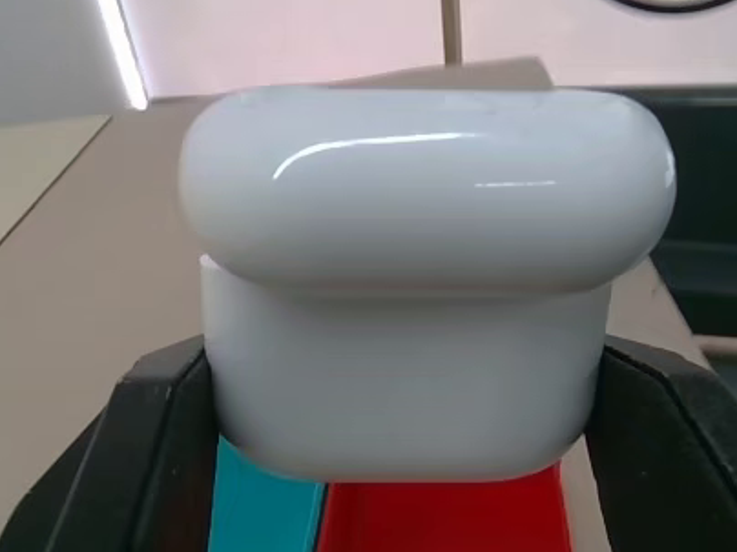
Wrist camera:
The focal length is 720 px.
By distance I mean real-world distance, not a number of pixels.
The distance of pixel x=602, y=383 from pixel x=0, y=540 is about 3 inches.
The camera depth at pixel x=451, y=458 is 4 inches.
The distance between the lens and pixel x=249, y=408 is 3 inches.
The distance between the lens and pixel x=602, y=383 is 4 inches.
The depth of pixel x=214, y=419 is 4 inches.
